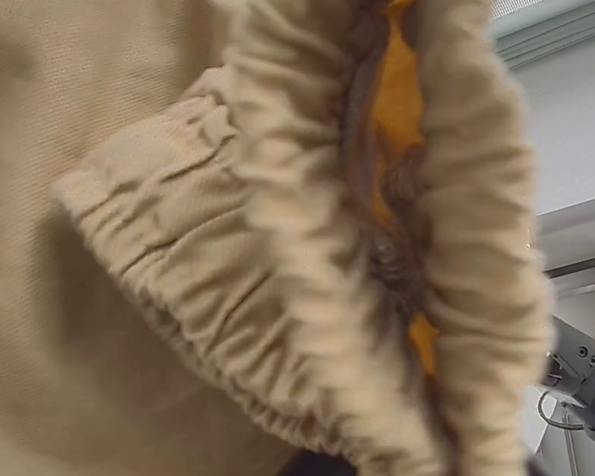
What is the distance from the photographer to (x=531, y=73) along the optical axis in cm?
154.8

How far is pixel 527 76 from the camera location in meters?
1.559

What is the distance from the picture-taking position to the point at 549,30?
132.4cm

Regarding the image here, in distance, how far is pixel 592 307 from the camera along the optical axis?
1.815 m

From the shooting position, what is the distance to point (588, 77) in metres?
1.373

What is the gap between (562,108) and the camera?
57.98 inches
